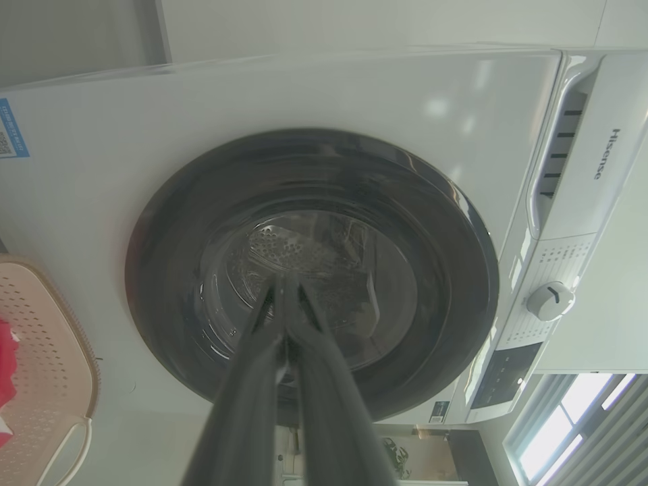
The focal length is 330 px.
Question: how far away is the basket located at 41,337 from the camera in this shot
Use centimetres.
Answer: about 45.2 cm

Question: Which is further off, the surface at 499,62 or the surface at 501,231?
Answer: the surface at 501,231

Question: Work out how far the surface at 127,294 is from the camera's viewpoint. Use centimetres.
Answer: about 44.7 cm

